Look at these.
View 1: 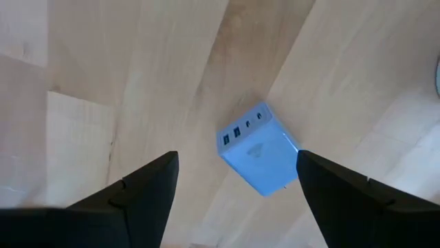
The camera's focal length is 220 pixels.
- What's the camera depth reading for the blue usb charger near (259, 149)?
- ~0.148 metres
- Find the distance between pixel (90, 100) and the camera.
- ~0.151 metres
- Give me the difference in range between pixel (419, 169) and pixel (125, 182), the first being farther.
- ~0.133 metres
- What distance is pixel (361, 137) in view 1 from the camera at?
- ~0.182 metres
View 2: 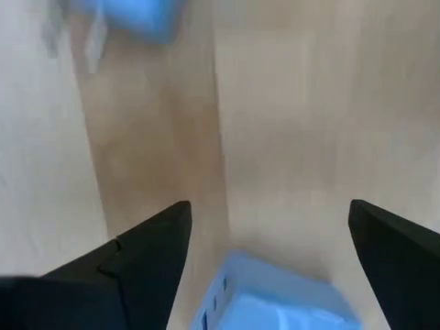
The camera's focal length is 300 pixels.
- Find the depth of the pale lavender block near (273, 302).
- ~0.134 metres
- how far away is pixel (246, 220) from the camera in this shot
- ~0.124 metres
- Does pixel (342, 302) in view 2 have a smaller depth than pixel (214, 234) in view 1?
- yes
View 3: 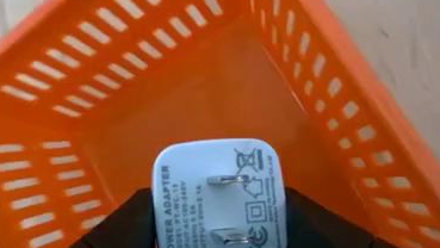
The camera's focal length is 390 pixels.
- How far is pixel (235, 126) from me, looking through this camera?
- ~0.149 metres
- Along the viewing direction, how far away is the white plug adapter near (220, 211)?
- ~0.094 metres
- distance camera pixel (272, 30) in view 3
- ~0.127 metres
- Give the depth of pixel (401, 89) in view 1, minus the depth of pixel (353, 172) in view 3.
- 0.034 metres
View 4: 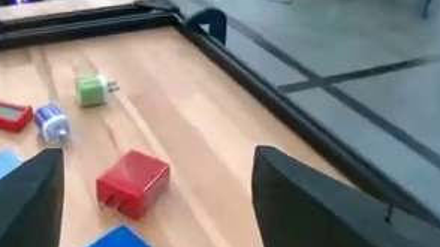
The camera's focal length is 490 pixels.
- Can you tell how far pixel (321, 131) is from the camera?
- ~0.551 metres
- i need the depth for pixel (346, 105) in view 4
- ~2.336 metres
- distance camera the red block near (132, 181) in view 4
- ~0.428 metres
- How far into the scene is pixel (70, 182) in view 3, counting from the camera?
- ~0.146 metres
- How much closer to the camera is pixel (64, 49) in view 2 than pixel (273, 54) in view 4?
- 2.611 metres
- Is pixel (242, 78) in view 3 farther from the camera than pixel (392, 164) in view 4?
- no
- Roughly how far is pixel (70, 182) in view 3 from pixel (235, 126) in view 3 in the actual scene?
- ~0.068 metres
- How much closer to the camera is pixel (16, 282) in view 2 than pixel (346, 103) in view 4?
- 2.311 metres
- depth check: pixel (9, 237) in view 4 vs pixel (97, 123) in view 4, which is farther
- pixel (97, 123) in view 4
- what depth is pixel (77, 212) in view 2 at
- ~0.117 metres
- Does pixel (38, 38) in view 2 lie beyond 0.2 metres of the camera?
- no
